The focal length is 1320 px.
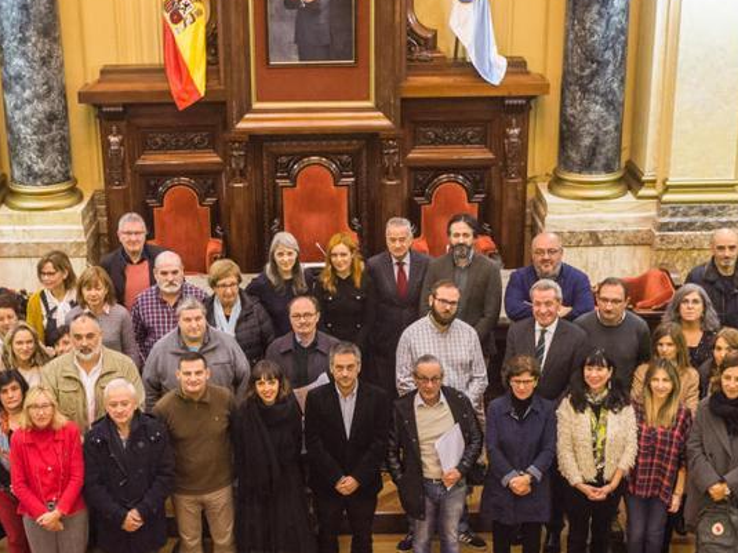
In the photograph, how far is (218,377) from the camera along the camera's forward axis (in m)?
6.81

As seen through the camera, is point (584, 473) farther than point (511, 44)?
No

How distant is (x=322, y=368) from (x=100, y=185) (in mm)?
3639

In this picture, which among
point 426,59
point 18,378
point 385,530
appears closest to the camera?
point 18,378

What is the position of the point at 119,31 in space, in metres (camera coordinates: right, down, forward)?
(-1.81, -1.78, 9.55)

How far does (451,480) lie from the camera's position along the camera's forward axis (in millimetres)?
6641

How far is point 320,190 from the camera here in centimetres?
953

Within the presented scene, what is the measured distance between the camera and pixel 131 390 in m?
6.21

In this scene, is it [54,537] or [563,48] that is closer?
[54,537]

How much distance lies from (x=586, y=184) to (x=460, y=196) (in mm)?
908

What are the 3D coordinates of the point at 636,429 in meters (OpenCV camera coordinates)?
(1.33, 0.76, 6.62)

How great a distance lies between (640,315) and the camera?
8468mm

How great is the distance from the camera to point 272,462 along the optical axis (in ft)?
21.5

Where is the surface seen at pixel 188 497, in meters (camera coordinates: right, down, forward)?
(-0.91, 1.12, 6.62)

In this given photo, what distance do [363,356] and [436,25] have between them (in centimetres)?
305

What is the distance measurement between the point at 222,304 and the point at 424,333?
1133 mm

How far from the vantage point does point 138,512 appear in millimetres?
6361

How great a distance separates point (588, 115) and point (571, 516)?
3593 millimetres

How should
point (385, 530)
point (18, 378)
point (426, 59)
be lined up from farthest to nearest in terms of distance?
point (426, 59) > point (385, 530) > point (18, 378)

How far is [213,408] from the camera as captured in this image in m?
6.48

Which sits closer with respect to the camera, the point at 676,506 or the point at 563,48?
the point at 676,506

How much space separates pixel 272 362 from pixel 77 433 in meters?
1.03

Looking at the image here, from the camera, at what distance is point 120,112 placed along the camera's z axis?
368 inches
